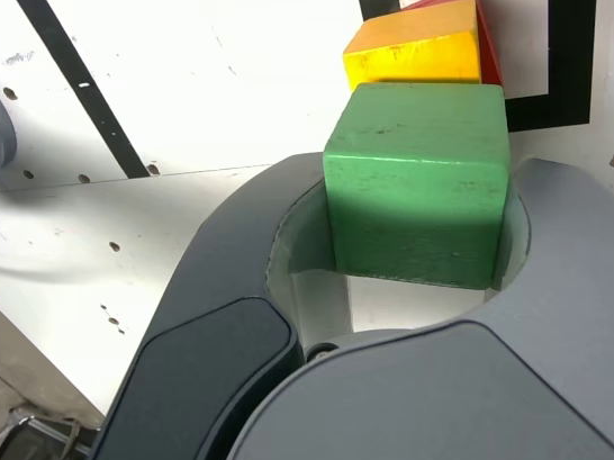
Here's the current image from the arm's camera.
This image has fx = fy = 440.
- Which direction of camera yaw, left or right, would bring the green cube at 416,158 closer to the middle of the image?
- right
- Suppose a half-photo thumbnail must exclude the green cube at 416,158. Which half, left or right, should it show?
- left
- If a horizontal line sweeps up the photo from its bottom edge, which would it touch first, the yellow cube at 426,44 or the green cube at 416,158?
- the green cube
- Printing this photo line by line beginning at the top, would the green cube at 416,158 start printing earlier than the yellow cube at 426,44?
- no
